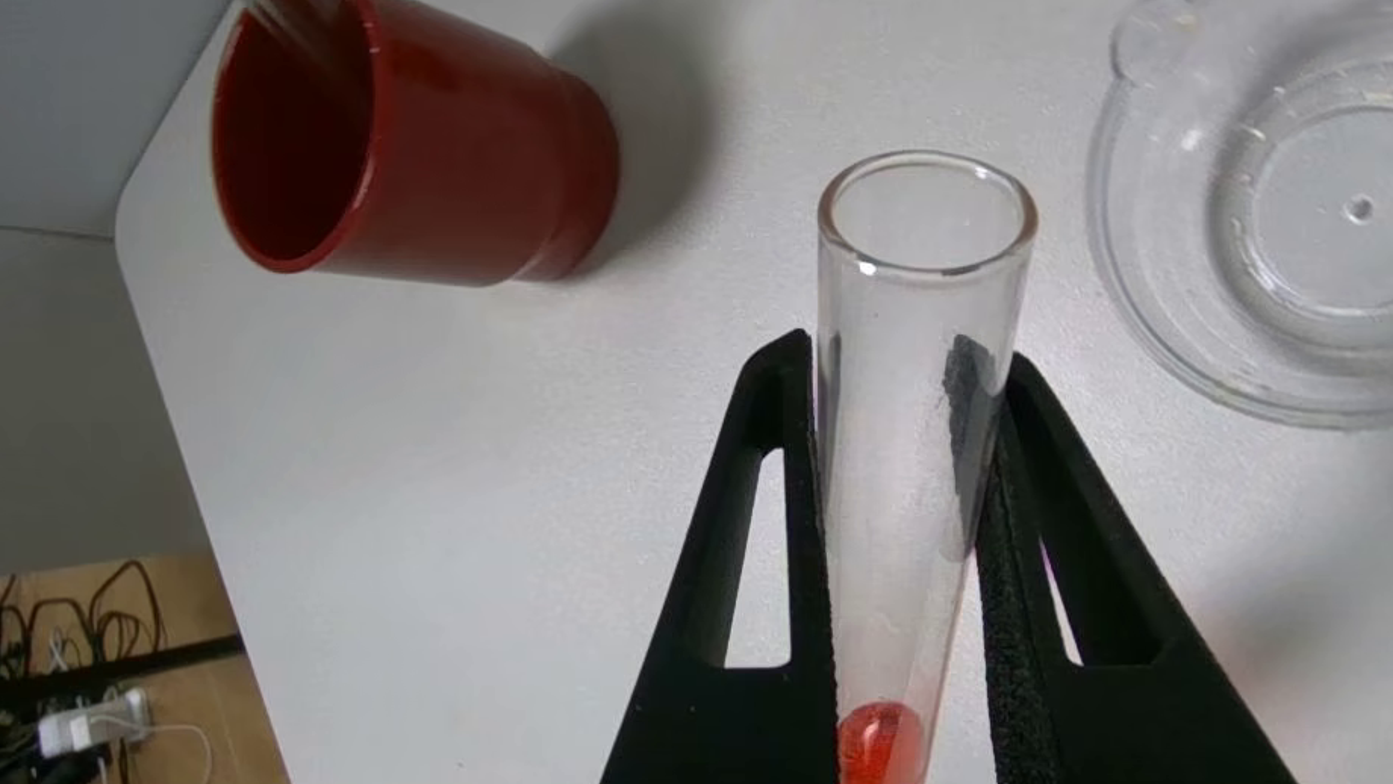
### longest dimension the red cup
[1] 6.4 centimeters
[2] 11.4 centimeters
[2] 11.4 centimeters

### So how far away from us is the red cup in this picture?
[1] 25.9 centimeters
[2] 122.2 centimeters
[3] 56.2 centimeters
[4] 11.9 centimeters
[1] 25.9 centimeters

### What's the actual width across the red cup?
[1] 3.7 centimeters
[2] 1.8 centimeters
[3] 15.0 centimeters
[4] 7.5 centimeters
[4] 7.5 centimeters

